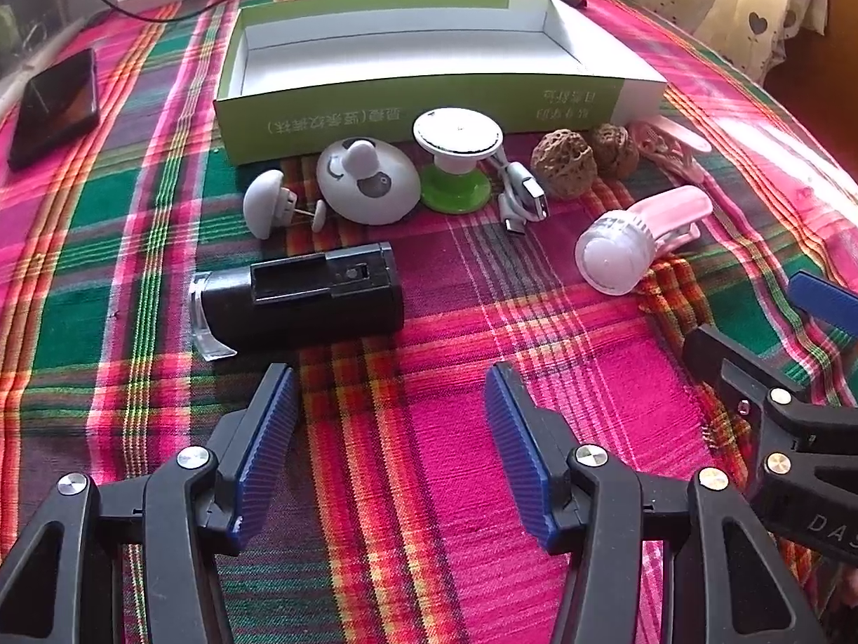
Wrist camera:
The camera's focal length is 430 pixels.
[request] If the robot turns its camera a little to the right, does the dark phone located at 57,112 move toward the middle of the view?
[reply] No
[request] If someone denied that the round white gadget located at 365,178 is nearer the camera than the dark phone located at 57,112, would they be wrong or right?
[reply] Wrong
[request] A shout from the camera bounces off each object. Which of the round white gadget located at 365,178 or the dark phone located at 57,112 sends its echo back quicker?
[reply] The round white gadget
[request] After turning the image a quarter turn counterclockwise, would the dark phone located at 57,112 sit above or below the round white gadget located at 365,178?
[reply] Below
